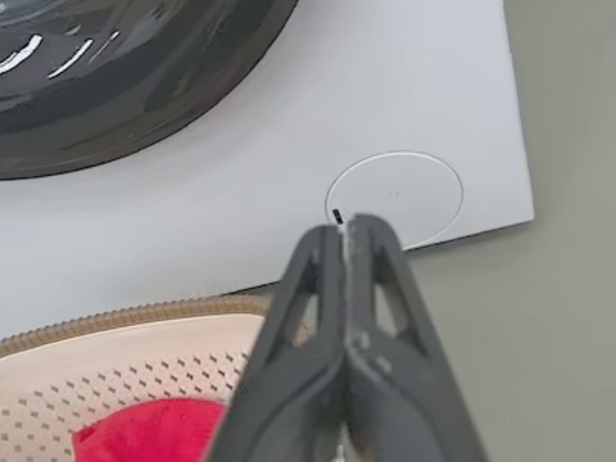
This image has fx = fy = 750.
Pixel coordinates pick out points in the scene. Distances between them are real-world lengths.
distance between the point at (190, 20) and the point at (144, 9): 2.8 centimeters
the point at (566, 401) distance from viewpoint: 51.8 centimeters
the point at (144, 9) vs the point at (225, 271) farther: the point at (225, 271)
